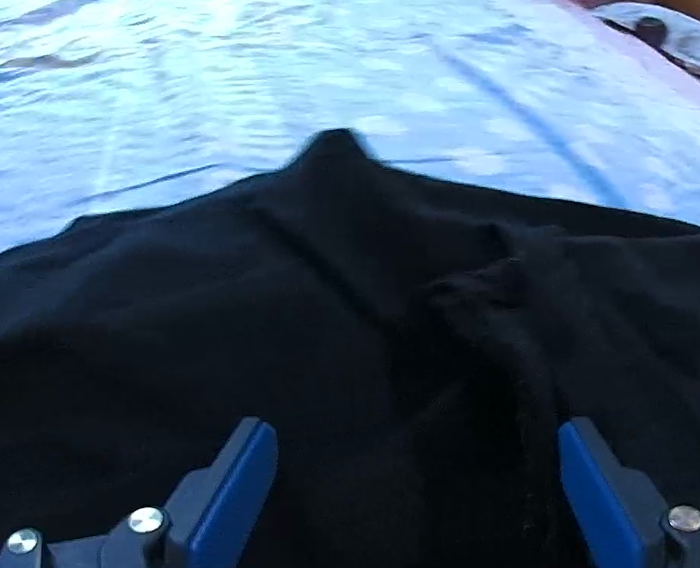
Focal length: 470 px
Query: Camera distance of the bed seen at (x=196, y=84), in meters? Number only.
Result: 0.267
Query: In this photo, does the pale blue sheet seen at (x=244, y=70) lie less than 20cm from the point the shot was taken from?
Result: no
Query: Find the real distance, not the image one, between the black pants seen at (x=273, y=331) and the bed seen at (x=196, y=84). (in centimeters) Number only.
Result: 20.8
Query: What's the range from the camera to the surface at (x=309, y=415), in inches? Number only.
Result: 4.8
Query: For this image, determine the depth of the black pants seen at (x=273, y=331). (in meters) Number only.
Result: 0.132
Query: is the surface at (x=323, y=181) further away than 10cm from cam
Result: yes
